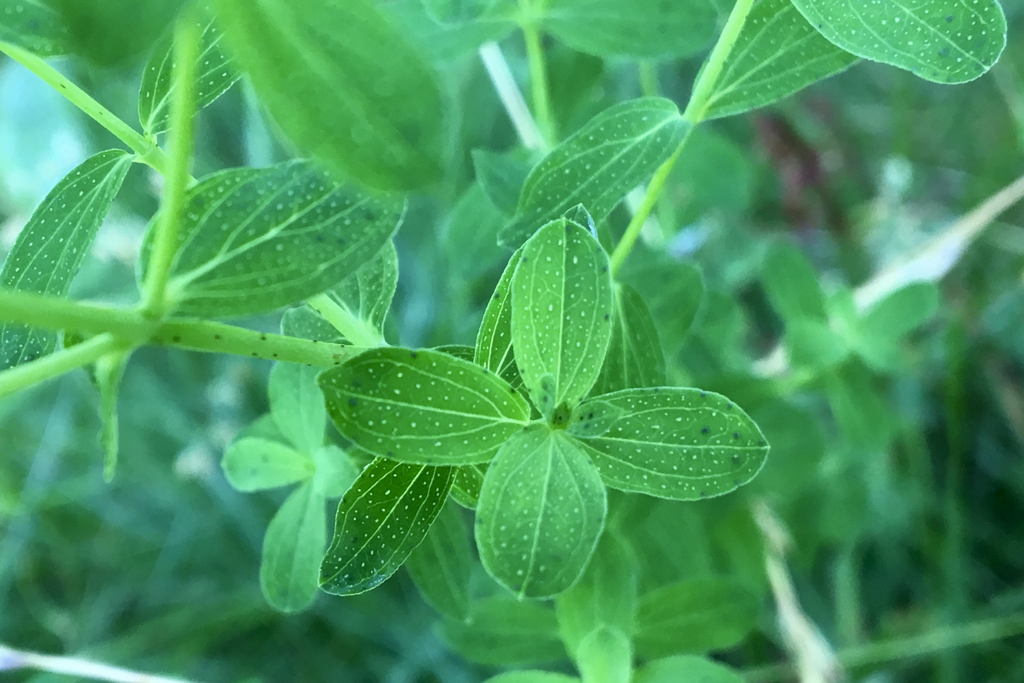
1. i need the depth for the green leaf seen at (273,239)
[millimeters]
90mm.
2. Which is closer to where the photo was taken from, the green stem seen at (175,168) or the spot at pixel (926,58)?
The green stem seen at (175,168).
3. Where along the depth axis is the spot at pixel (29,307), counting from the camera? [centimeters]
8.1cm.
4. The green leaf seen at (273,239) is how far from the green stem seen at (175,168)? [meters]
0.011m.
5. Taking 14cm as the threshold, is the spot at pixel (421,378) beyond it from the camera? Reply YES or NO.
NO.
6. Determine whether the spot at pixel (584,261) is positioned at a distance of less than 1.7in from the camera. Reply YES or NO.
NO.
